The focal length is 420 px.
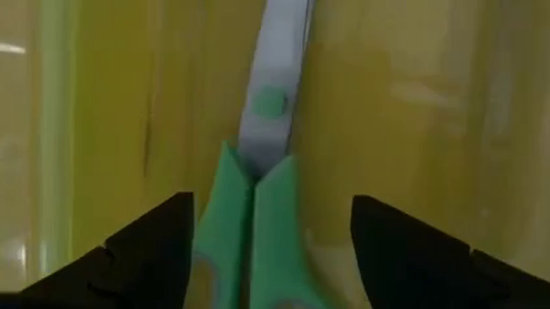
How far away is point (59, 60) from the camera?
0.139 m

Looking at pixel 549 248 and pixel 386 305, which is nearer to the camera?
pixel 386 305

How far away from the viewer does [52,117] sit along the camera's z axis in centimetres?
14.1

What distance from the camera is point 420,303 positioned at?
0.078m

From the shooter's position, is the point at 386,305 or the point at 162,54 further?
the point at 162,54

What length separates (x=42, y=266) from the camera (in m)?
0.152

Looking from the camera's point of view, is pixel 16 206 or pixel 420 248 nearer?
pixel 420 248

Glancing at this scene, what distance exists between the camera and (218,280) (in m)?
0.133

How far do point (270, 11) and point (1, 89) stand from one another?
0.104 m

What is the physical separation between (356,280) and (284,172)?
0.145ft

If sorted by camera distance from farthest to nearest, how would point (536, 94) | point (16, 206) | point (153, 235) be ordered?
point (16, 206), point (536, 94), point (153, 235)

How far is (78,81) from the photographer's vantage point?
5.40 inches

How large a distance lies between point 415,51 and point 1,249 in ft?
0.544

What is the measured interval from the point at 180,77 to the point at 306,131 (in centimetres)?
4.5

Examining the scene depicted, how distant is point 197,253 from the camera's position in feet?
0.435

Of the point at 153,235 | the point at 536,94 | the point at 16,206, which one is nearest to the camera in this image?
the point at 153,235

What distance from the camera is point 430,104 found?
0.438ft

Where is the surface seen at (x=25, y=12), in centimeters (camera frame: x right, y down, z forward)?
(-9.1, -5.2, 14.4)

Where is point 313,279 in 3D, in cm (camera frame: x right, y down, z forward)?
(1.2, 4.0, 13.9)

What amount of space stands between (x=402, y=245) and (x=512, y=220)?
0.073 m

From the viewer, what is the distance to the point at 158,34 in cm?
13.6

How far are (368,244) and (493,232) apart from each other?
61 mm

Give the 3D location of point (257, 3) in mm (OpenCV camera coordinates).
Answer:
(-6, -48, 132)
